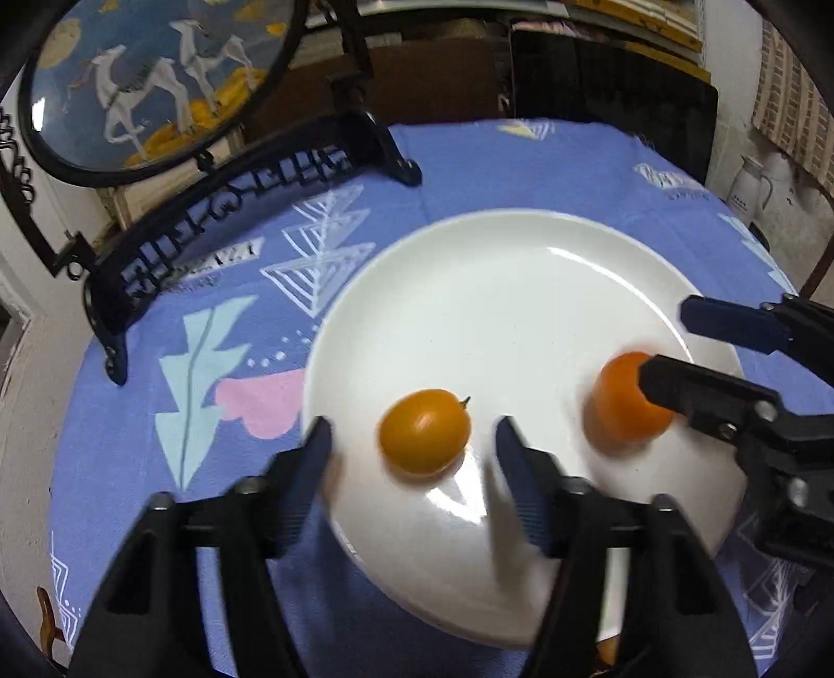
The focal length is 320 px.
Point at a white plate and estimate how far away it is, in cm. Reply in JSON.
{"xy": [508, 309], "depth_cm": 19.5}
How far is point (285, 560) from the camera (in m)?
0.130
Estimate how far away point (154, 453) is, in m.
0.171
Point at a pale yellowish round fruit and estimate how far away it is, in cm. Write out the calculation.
Pixel: (427, 427)
Opposite edges: (393, 466), (455, 396)
Span in the image = √((455 - 393)² + (466 - 396)²) = 94 px
Actual span ≈ 3.8 cm
Distance from the camera = focal length · actual span / span in the image = 320 · 3.8 / 94 = 12.9 cm
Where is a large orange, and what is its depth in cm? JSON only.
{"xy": [629, 420], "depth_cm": 11.4}
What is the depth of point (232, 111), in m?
0.208
